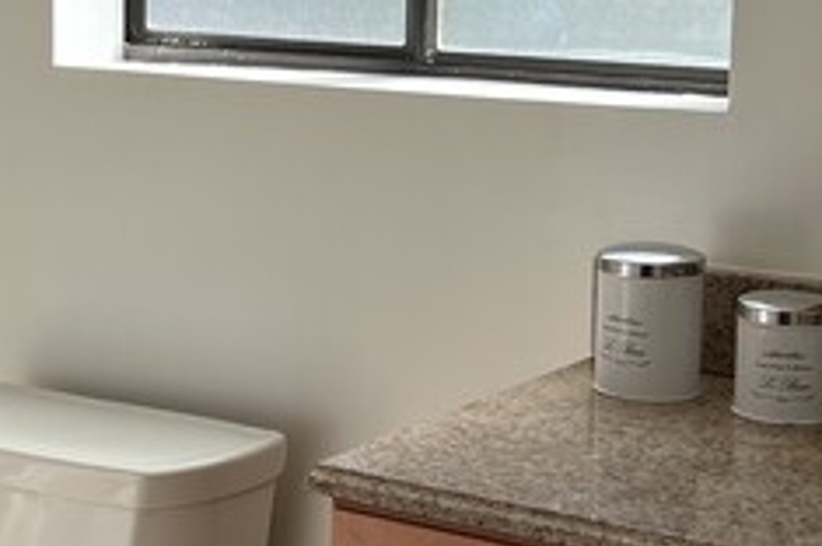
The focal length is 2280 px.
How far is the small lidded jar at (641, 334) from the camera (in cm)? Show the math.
Opposite edges: (648, 244), (648, 404)
True size ~ 15.3 cm
Apparent size = 404 - 244 = 160 px
Depth = focal length * true size / apparent size = 2280 * 15.3 / 160 = 218.0 cm
